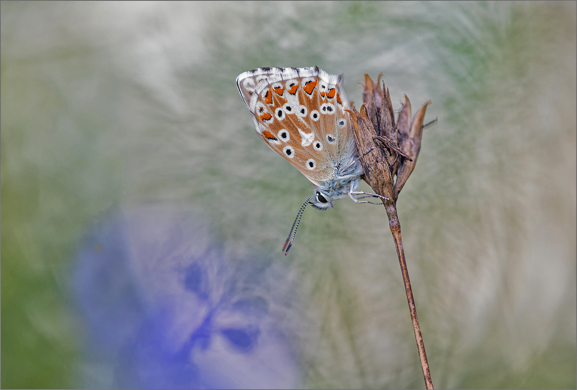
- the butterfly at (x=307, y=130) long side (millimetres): 19
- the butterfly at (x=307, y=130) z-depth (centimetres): 4.8
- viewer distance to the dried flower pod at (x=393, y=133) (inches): 1.7
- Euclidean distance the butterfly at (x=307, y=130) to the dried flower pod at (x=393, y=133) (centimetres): 1.1
